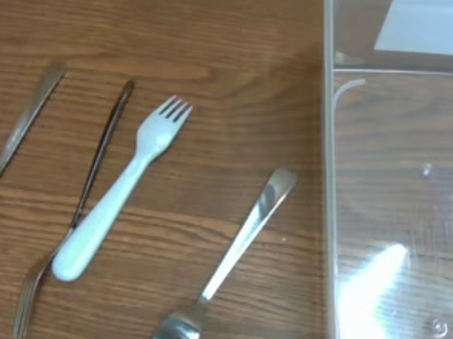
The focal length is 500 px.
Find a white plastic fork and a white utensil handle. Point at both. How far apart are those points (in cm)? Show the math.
White plastic fork: at (159, 128), depth ≈ 37.1 cm
White utensil handle: at (80, 245), depth ≈ 34.5 cm
Difference across the image ≈ 9.9 cm
Depth difference = 37.1 - 34.5 = 2.6 cm
Distance = sqrt(difference across the image^2 + depth difference^2) = sqrt(9.9^2 + 2.6^2) = 10.2 cm
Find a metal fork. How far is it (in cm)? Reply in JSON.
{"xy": [179, 330], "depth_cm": 34.0}
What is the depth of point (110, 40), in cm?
39.5
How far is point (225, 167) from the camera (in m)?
0.38
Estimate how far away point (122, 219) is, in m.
0.36
